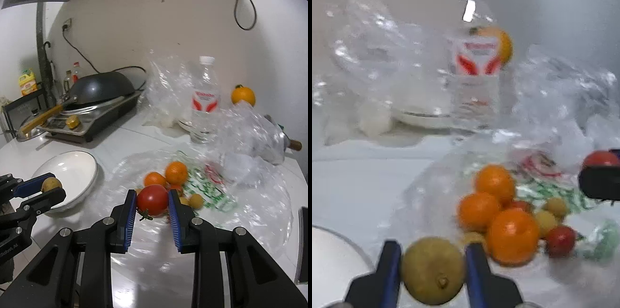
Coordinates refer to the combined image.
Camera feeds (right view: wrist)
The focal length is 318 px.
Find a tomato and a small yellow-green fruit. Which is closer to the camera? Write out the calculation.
Tomato: pixel (560, 241), depth ≈ 24.8 cm
Small yellow-green fruit: pixel (433, 271), depth ≈ 10.5 cm
Comparison: 10.5 < 24.8
Closer to the camera: small yellow-green fruit
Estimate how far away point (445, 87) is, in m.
0.46
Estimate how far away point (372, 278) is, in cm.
9.7
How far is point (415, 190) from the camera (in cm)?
25.5
